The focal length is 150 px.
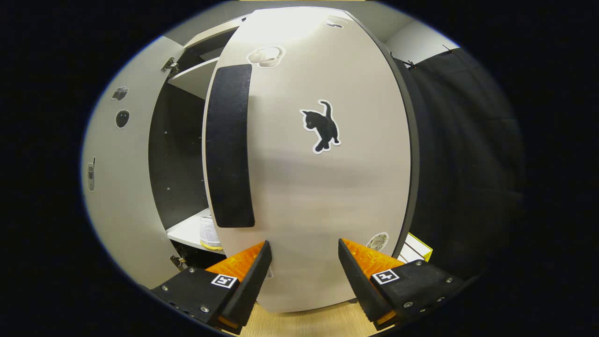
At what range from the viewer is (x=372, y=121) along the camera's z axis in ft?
0.49

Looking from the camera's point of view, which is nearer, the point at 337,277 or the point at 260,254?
the point at 260,254

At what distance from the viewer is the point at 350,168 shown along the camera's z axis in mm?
151

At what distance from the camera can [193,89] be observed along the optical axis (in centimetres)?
31.1

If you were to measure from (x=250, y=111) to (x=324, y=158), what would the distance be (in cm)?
9.1

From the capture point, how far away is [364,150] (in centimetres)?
15.2

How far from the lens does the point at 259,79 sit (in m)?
0.13

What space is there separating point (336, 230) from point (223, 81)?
0.684 ft

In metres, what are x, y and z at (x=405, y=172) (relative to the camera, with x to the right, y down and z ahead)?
(0.141, 0.000, 0.167)

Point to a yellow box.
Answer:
[416, 248]

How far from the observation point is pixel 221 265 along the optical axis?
0.08m

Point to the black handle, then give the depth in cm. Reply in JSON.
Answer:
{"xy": [229, 145], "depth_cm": 10.8}

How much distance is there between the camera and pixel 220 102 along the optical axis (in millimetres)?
100

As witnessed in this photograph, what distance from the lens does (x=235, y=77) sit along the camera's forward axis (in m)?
0.10

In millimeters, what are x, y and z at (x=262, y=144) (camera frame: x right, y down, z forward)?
(-36, -29, 135)

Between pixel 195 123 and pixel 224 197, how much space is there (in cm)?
45.8

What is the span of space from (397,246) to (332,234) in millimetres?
143
